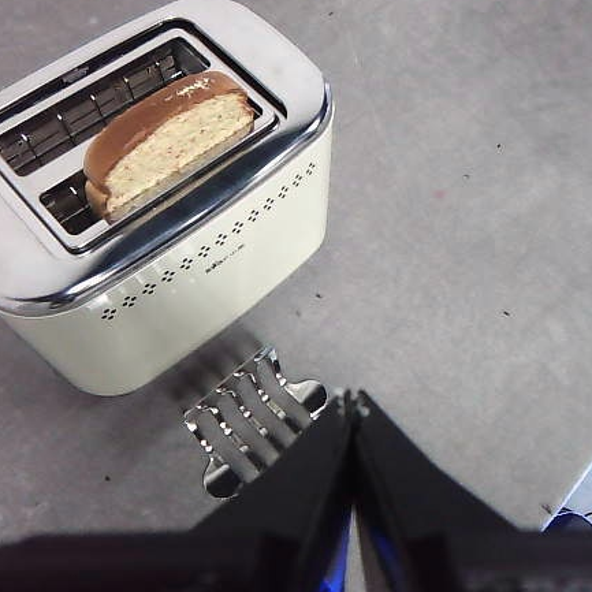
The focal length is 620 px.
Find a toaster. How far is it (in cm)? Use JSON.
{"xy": [112, 300], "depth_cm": 36.1}
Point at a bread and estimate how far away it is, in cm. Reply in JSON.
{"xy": [192, 120], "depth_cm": 34.5}
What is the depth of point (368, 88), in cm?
66.1
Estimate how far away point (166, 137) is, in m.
0.339
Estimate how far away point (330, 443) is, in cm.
10.4
